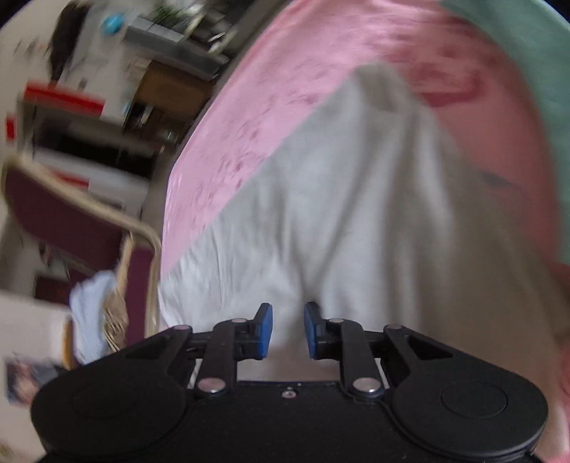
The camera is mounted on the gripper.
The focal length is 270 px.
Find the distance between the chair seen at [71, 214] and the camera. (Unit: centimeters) 46.4
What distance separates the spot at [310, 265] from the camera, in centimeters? 16.4
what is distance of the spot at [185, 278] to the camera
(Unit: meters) 0.313
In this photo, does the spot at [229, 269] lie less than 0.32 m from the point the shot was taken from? yes
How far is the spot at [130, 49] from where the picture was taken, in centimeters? 145.7
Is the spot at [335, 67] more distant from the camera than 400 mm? no
